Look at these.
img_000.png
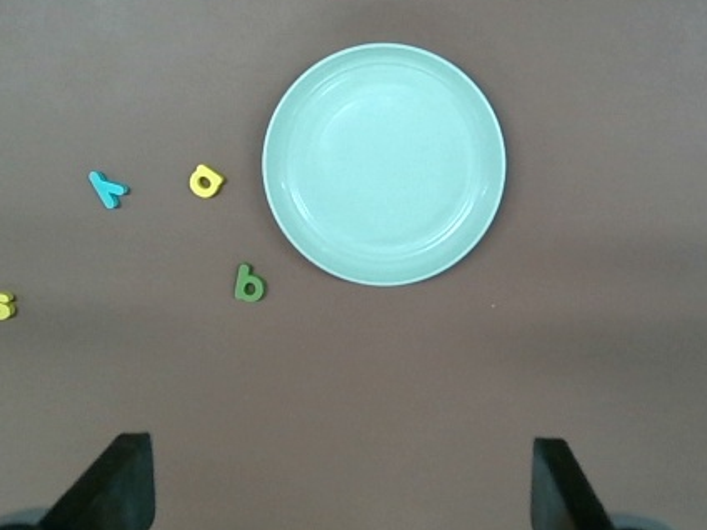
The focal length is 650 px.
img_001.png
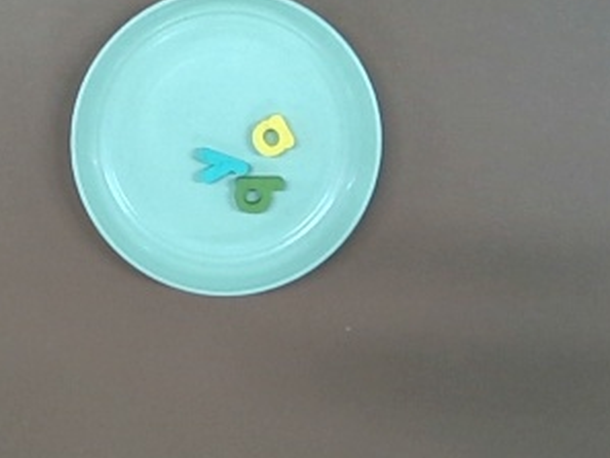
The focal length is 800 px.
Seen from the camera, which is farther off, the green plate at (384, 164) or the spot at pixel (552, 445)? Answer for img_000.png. The green plate at (384, 164)
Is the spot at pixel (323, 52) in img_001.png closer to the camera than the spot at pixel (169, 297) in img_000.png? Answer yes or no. Yes
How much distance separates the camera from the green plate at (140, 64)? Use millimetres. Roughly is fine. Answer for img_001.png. About 502 millimeters
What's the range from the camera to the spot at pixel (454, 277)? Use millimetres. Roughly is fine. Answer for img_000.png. About 566 millimeters
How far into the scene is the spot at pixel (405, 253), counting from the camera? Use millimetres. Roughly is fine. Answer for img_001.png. About 559 millimeters
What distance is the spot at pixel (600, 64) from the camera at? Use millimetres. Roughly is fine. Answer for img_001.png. About 546 millimeters
